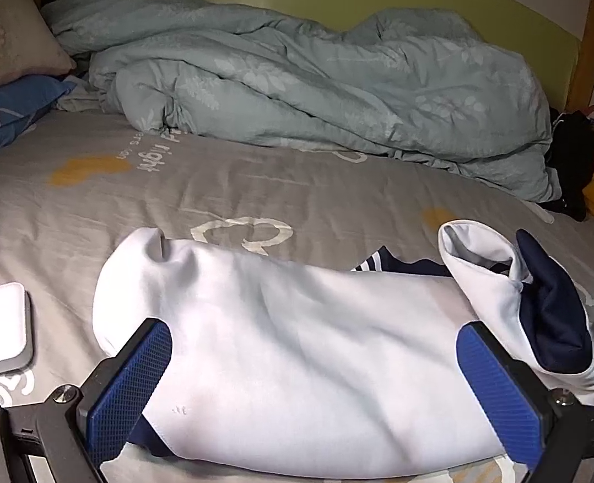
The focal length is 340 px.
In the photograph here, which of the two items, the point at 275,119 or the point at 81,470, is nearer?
the point at 81,470

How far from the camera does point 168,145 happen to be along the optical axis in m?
0.549

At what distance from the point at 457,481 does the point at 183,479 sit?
0.587ft

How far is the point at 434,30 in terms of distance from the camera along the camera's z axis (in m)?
0.746

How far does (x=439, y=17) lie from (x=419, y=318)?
89.6cm

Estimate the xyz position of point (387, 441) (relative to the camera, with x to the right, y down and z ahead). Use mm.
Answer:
(55, 127, 182)

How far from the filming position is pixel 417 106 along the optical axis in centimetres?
63.0

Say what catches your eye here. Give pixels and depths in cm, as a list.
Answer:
- crumpled pale green quilt (313,87): 57.7 cm
- grey bed sheet (103,198): 38.6 cm

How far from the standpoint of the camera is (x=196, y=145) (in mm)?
571

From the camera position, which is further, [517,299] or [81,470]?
[517,299]

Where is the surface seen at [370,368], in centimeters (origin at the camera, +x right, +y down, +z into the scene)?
(5.0, 8.9, 22.0)

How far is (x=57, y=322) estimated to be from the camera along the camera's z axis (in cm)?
22.0

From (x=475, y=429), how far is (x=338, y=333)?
0.129 metres

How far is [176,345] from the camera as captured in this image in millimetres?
188

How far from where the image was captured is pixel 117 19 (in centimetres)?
55.5

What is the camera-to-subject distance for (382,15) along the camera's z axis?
2.627ft

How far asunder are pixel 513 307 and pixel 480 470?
12.6cm

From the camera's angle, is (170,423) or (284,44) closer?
(170,423)
